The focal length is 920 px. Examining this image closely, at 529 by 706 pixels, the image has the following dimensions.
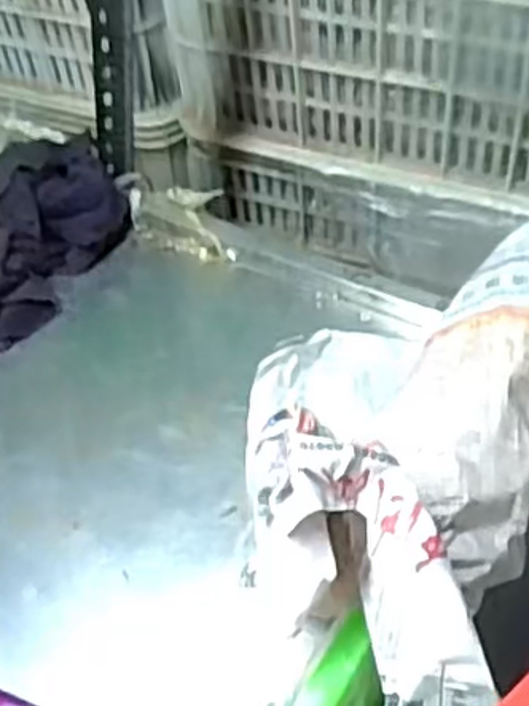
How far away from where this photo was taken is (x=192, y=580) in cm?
61.7

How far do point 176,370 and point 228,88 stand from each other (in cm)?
34.6

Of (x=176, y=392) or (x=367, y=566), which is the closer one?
(x=367, y=566)

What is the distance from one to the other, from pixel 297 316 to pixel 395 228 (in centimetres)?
24.3

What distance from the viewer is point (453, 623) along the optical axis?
0.420 meters

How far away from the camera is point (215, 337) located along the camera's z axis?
2.500ft

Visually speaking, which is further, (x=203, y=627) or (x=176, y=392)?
(x=176, y=392)

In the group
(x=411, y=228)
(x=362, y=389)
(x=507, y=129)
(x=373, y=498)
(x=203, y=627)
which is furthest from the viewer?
(x=411, y=228)

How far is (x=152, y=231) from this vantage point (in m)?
0.829

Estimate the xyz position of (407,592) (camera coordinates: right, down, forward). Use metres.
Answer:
(0.069, 0.115, 0.432)

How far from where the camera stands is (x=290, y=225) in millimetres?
1047

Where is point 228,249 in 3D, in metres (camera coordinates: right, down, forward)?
(-0.030, -0.086, 0.801)

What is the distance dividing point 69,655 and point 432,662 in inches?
10.41

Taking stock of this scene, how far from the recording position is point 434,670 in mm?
435

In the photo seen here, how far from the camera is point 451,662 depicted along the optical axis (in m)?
0.424

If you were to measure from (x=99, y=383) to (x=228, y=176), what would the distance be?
379 millimetres

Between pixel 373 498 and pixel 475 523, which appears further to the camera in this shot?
pixel 475 523

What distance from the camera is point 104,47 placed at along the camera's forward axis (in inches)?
30.18

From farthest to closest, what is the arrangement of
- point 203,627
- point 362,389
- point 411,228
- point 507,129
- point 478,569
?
point 411,228 → point 507,129 → point 362,389 → point 203,627 → point 478,569

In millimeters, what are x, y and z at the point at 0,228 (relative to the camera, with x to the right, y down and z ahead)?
(-218, -100, 780)

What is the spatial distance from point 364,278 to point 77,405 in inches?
9.88

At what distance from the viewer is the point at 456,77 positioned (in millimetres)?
834

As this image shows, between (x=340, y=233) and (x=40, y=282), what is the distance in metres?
0.364
